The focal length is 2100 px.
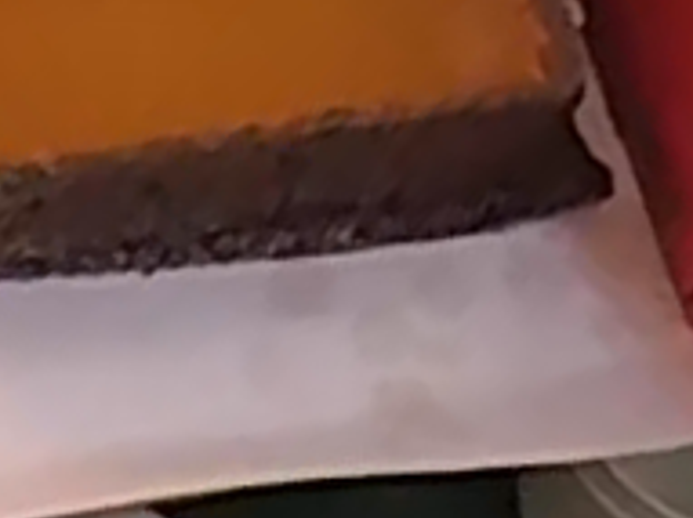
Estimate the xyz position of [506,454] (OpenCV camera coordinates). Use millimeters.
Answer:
(44, 54, 590)

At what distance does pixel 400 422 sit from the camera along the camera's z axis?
0.603 meters

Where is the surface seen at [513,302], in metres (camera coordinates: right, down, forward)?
(0.050, 0.013, 0.639)

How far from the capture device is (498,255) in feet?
2.126

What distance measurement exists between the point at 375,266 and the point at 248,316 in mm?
43

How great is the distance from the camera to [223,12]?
2.075 feet

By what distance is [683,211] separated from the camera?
25.27 inches

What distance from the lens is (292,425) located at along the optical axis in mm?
603

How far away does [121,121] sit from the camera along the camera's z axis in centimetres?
64.7

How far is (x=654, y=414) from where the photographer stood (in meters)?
0.612

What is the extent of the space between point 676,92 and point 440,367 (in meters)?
0.110

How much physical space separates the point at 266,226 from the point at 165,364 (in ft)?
0.173

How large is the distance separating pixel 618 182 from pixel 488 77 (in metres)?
0.077

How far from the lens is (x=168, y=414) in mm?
596

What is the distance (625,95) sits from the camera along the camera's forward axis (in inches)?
26.21

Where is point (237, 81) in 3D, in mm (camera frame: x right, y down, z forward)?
(-33, -54, 634)
